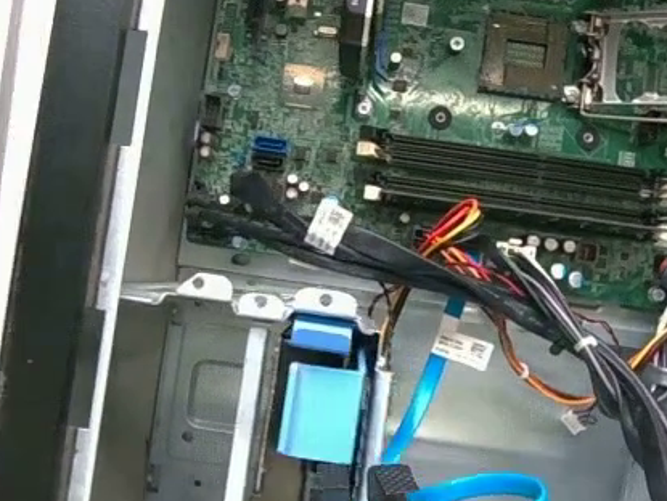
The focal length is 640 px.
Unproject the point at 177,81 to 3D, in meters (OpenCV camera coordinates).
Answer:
(-0.067, -0.072, 0.271)

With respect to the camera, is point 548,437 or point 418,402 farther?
point 548,437

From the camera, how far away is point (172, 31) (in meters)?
0.247

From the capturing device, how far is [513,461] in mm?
333

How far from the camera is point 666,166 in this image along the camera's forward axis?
320 mm

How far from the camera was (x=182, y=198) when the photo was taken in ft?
1.022

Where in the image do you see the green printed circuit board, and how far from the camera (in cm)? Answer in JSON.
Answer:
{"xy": [516, 36], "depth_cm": 32.1}

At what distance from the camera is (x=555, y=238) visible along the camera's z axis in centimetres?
31.5

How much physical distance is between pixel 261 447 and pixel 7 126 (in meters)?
0.254

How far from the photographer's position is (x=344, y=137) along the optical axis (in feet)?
1.050

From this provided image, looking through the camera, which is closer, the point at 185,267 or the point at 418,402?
the point at 418,402

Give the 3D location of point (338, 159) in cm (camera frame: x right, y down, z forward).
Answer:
(0.2, -4.5, 32.0)

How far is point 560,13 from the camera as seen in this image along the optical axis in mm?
323

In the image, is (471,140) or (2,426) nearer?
(2,426)

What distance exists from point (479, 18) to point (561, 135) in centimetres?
7.2

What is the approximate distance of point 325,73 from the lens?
0.322 m

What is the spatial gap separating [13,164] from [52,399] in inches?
8.73

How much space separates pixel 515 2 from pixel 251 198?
0.564ft
